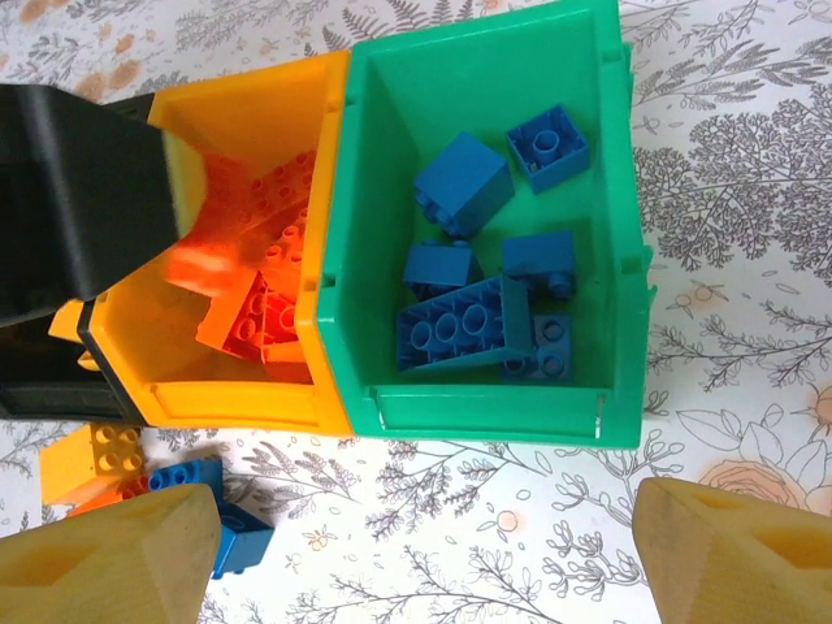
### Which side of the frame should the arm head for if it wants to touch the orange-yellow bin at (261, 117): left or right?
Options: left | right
left

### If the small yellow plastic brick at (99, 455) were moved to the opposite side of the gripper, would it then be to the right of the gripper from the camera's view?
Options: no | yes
yes

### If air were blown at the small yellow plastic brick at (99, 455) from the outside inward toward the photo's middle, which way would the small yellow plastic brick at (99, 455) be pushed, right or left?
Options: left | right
right

